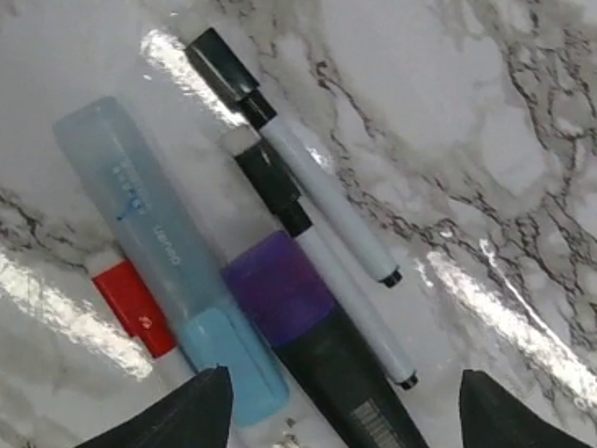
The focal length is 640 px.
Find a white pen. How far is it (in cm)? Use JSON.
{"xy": [210, 53], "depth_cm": 20.1}
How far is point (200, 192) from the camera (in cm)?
22.0
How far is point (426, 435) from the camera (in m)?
0.254
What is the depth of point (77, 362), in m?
0.222
